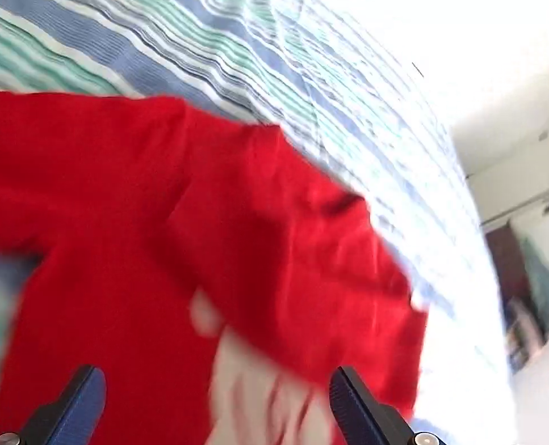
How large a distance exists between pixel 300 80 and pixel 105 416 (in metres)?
0.498

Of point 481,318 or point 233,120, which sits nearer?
point 233,120

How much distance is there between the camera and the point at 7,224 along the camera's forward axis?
5.46 inches

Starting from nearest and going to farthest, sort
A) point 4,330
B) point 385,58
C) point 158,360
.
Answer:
point 4,330 → point 158,360 → point 385,58

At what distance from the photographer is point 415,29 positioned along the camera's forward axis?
1.724 metres

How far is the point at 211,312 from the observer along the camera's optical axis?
0.208 m

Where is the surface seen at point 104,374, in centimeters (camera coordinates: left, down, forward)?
(8.1, 7.3, 14.4)

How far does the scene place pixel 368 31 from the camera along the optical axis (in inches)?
49.57

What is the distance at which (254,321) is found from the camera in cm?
22.7

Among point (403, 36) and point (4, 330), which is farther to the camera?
point (403, 36)

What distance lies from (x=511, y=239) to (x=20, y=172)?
7.152 ft

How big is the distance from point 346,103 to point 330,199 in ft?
0.968

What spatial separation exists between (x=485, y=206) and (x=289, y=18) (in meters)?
2.539

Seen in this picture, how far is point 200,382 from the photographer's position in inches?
7.03

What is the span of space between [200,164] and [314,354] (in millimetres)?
171

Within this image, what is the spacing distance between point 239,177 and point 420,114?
1.045 meters

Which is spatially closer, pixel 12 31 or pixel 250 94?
pixel 12 31

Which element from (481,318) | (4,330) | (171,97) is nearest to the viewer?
(4,330)

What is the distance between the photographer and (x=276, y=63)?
479 millimetres

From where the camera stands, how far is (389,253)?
0.414 m

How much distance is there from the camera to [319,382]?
245 millimetres

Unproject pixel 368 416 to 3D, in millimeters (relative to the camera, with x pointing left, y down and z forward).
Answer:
(-28, 52, 85)

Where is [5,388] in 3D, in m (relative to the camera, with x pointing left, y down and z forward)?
(0.114, 0.068, 0.105)
